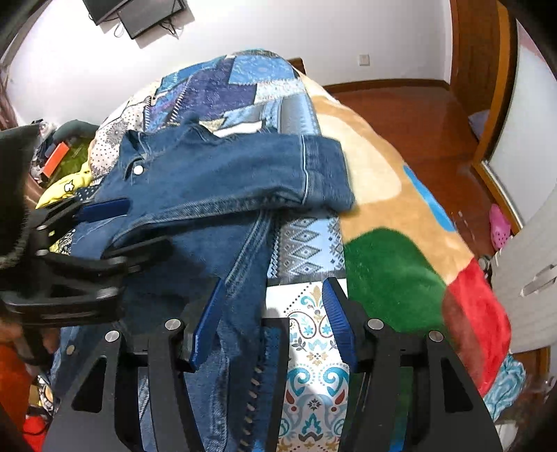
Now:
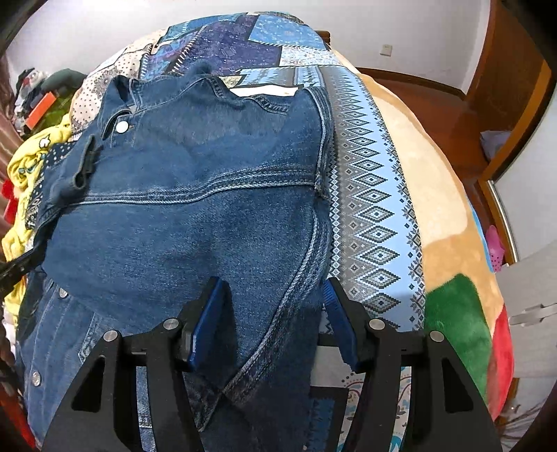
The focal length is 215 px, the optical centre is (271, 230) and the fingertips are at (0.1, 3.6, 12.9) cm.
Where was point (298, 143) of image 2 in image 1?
[257, 167]
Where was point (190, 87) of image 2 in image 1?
[183, 136]
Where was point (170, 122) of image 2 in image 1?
[172, 162]
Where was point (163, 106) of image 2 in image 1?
[166, 152]
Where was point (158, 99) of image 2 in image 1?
[162, 147]
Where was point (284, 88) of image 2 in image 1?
[252, 124]
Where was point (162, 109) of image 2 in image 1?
[165, 154]
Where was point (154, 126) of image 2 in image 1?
[162, 167]
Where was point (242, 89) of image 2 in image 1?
[222, 131]
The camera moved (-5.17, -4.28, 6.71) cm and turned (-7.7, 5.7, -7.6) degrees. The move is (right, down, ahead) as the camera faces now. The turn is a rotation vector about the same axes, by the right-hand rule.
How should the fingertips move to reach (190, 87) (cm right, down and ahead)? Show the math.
Same point in image 1: (183, 136)
Lens distortion: too large to triangulate
Estimated depth ≈ 20.1 cm
Right of the camera ≈ -9.6 cm
Down from the camera ≈ -17.0 cm
Offset = (right, down, depth) - fingertips = (-9.6, -17.0, 20.1) - (0.1, 3.6, 12.9) = (-9.7, -20.6, 7.2) cm
Between the fingers? no
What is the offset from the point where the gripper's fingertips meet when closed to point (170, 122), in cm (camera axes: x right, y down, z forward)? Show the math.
Same point in image 1: (172, 162)
Lens distortion: too large to triangulate
Estimated depth ≈ 19.3 cm
Right of the camera ≈ -11.0 cm
Down from the camera ≈ -11.7 cm
Offset = (right, down, depth) - fingertips = (-11.0, -11.7, 19.3) - (0.1, 3.6, 12.9) = (-11.1, -15.3, 6.4) cm
Between the fingers? no
